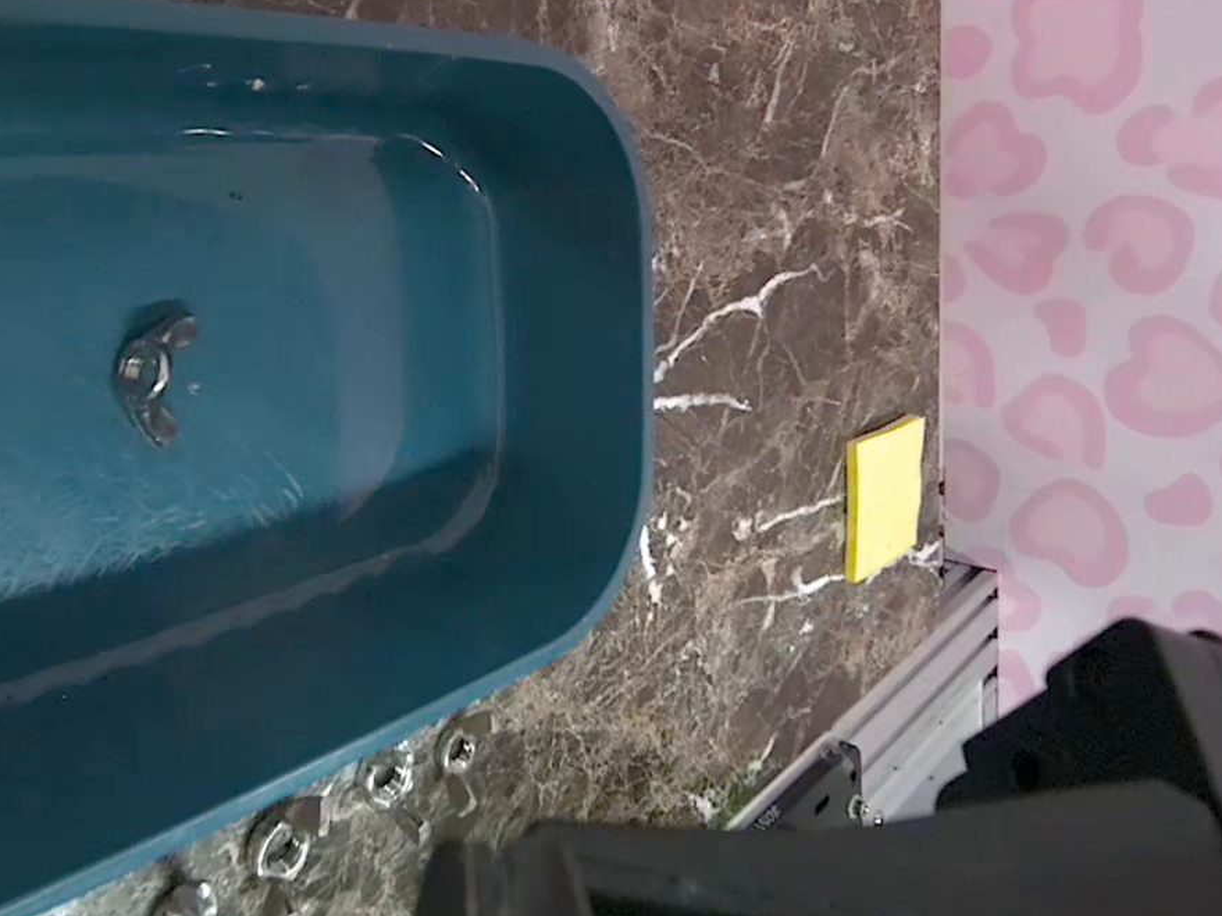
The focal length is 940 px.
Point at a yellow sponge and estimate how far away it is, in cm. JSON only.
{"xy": [886, 452], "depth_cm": 54.0}
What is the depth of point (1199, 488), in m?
0.596
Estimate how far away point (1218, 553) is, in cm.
59.6
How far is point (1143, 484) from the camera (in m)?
0.618
